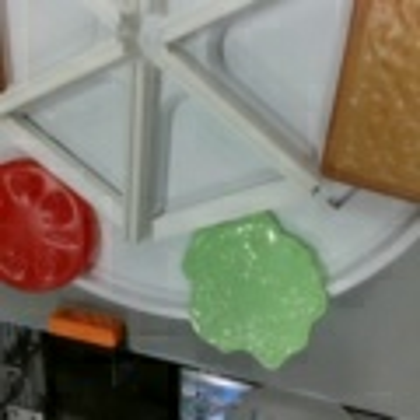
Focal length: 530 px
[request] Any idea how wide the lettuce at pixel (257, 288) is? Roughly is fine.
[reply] roughly 69 millimetres
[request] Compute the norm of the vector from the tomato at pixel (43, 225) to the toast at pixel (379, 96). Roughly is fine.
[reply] roughly 172 millimetres
